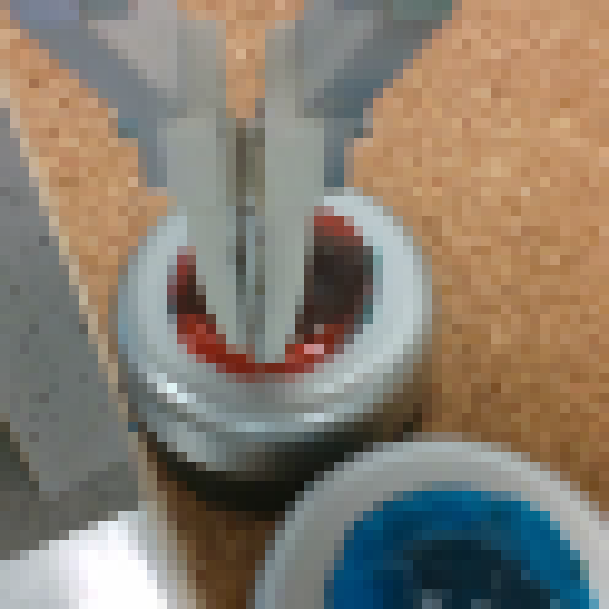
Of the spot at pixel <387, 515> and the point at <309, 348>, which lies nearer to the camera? the spot at pixel <387, 515>
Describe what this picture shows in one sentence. A grey two-fingered gripper reaches into a round silver container with a red and dark interior, next to a pale round container with a blue inside, on a speckled tan surface.
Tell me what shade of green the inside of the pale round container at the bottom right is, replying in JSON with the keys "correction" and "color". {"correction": "The inside is not green.", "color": "blue"}
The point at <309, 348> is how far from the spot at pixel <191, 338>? 2.3 cm
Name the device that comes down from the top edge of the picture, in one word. Gripper
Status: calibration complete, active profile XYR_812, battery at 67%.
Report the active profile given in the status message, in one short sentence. The active profile is XYR_812.
